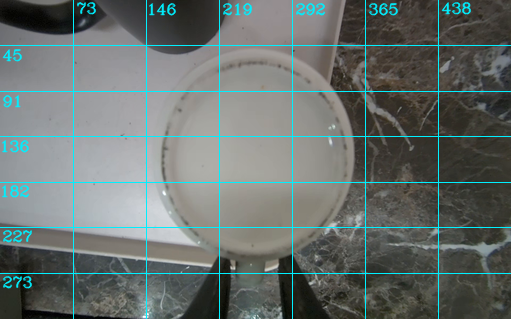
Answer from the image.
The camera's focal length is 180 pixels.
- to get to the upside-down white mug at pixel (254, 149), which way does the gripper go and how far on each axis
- 0.0 inches to the right; 2.4 inches up; 0.1 inches back
